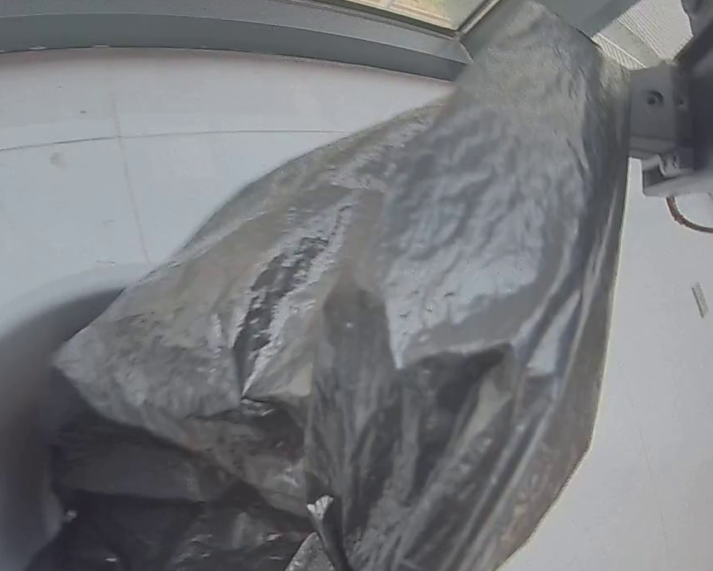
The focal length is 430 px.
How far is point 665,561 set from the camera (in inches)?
28.63

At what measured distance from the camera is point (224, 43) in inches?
20.77

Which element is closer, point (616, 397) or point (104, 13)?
point (104, 13)

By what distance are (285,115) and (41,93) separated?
0.989 ft

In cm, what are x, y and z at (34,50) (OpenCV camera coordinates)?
(-37.1, -28.3, 39.3)

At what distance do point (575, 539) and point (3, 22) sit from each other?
3.414 ft

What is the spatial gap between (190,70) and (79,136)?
17.4cm

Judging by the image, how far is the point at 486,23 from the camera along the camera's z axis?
0.74m

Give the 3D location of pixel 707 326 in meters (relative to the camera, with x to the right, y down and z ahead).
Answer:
(1.249, 0.128, 1.280)

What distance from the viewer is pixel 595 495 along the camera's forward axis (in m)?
0.64

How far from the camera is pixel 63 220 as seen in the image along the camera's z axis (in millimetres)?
363

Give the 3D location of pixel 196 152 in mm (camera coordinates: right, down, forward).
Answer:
(-181, -153, 465)

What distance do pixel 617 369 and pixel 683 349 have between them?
0.48 m

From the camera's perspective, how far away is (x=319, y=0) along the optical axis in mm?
609

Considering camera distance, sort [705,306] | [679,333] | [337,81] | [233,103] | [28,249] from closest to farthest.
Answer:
[28,249]
[233,103]
[337,81]
[679,333]
[705,306]

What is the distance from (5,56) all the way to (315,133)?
15.82 inches

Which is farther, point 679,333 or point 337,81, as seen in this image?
point 679,333

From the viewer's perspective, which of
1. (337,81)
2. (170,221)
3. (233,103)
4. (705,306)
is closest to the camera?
(170,221)

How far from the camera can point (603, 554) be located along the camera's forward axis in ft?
2.01

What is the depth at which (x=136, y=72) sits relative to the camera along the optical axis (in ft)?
1.50

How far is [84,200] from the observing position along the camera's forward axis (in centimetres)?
38.0

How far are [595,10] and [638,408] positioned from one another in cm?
77.3

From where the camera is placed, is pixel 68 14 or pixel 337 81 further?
pixel 337 81
